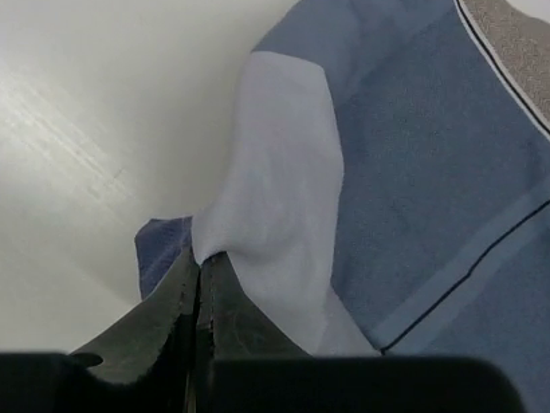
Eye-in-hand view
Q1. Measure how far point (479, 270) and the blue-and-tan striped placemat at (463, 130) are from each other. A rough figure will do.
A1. 10 centimeters

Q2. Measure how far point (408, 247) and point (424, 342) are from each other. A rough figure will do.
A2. 6 centimeters

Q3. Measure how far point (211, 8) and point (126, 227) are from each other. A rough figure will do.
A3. 17 centimeters

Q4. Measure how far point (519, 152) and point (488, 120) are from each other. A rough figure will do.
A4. 3 centimeters

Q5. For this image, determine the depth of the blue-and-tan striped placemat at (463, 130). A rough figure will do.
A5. 40 centimeters

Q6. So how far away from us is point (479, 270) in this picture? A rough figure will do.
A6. 39 centimeters

